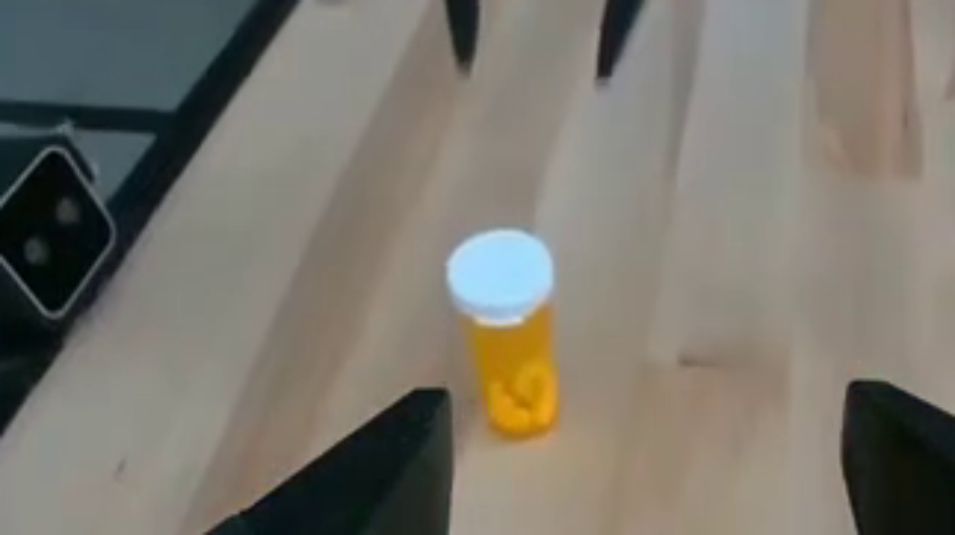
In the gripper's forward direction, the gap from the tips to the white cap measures 0.13 metres.
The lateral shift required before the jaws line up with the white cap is 0.03 metres to the left.
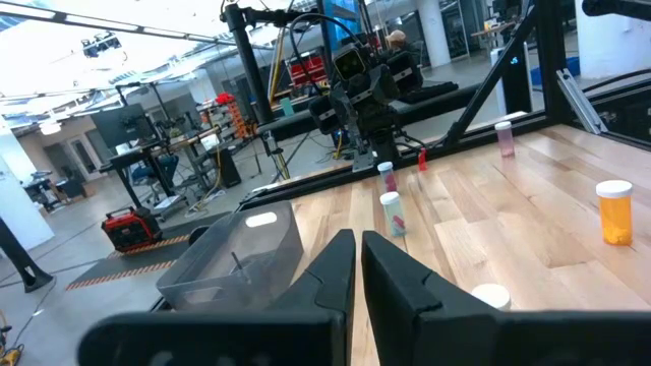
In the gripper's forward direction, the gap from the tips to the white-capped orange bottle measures 0.17 metres.
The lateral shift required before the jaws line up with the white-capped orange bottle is 0.23 metres to the right.
